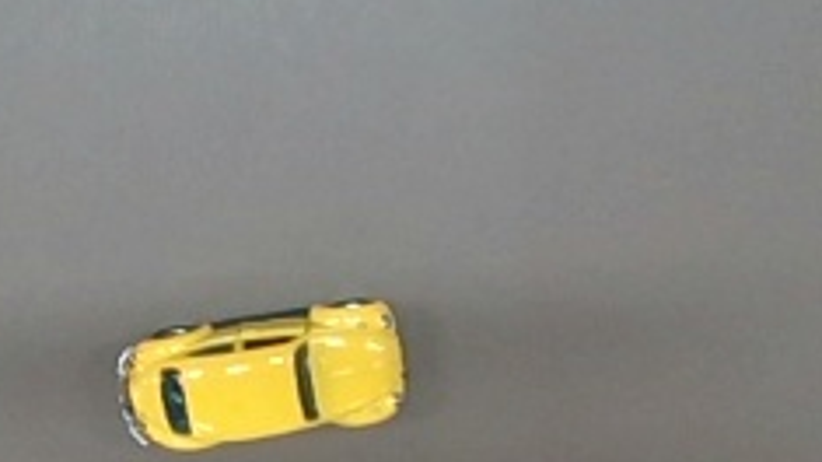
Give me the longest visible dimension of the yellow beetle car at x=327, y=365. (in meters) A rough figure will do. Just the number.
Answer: 0.11
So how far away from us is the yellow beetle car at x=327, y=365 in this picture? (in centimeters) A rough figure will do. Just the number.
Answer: 51
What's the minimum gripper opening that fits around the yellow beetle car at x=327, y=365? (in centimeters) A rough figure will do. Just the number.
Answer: 4
